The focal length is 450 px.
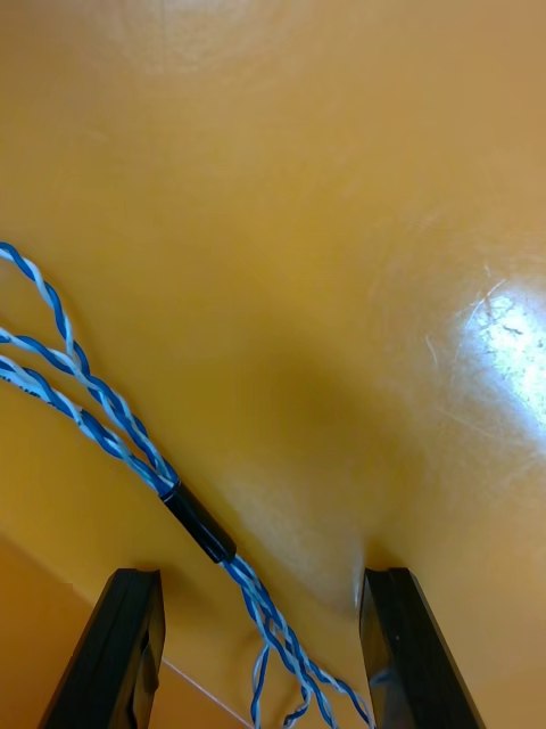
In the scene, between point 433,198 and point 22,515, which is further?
point 22,515

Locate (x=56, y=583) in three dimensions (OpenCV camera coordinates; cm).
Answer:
(-4.8, 5.1, 10.4)

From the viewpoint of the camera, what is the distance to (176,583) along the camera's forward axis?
4.09 inches

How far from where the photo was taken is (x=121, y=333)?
0.083m

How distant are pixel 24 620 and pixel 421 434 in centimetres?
9.3

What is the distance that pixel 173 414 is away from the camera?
88 millimetres

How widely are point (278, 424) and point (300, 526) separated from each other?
0.025 metres

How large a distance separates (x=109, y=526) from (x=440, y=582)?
75 millimetres

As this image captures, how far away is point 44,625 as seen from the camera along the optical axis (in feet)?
0.323

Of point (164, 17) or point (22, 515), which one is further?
point (22, 515)

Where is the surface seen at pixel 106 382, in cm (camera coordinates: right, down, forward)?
(-3.0, 0.3, 8.7)

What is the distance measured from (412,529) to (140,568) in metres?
0.062

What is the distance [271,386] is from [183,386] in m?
0.017

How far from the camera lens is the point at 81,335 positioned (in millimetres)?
84

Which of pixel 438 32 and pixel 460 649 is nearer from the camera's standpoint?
pixel 438 32

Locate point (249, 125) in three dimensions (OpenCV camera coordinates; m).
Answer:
(-0.002, -0.038, 0.071)

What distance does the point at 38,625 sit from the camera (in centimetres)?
9.7

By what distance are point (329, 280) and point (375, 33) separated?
37 millimetres

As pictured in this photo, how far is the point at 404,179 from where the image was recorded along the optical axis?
7.2 cm

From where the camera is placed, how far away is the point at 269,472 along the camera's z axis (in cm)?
9.2

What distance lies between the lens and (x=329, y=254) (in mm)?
77
